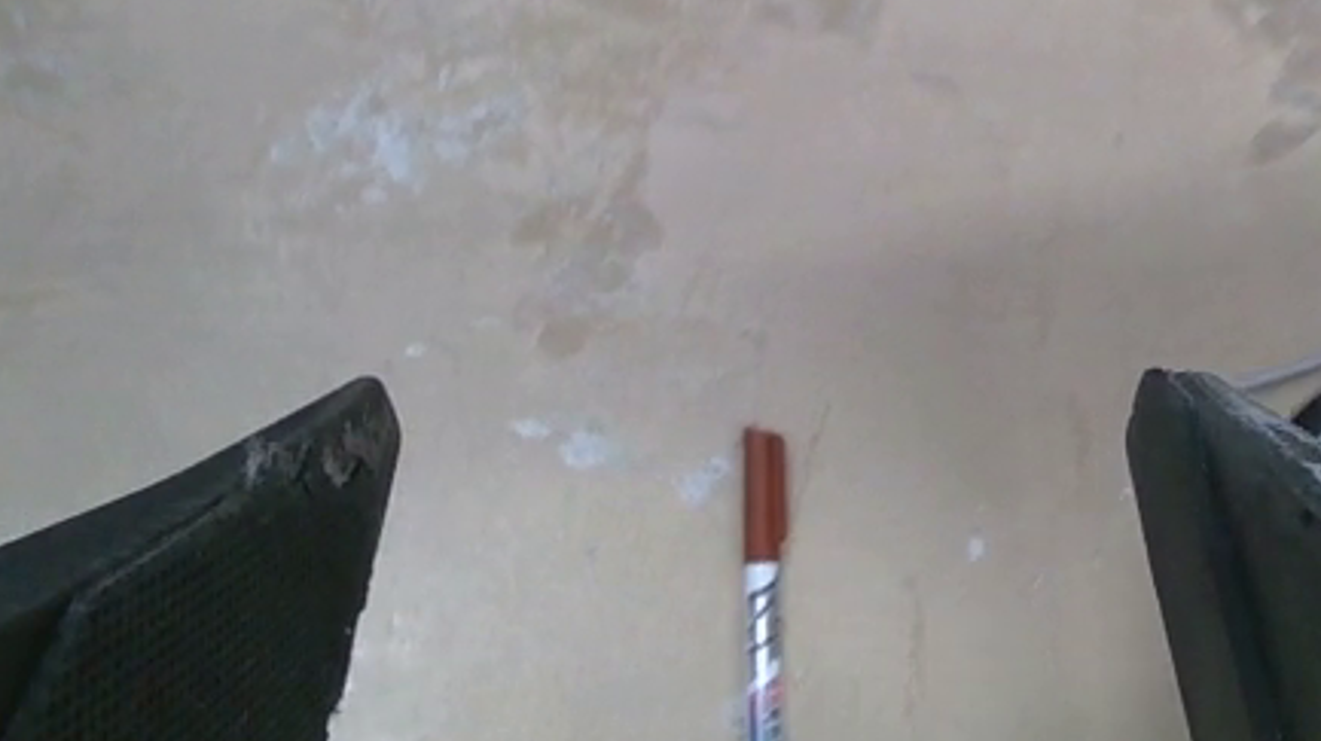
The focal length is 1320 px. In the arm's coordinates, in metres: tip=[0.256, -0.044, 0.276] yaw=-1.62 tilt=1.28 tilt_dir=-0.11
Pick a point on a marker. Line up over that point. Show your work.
Marker: pixel (761, 446)
Where the gripper would land: (649, 650)
Offset right in the image ≈ 0.029 m
Offset up in the image ≈ 0.060 m
Image right, in the arm's axes = (cos(yaw), sin(yaw)) = (cos(-1.62), sin(-1.62)) = (-0.049, -0.999)
Image up, in the arm's axes = (-sin(yaw), cos(yaw)) = (0.999, -0.049)
Move = offset right × image right + offset up × image up = 0.029 × (-0.049, -0.999) + 0.060 × (0.999, -0.049) = (0.059, -0.032) m
New position = tip + move = (0.256, -0.044) + (0.059, -0.032) = (0.315, -0.076) m
Length of the move = √(0.059² + (-0.032)²) = 0.067 m
Lined up before moving (within 0.02 m)? 0.067 ≥ 0.02, so no
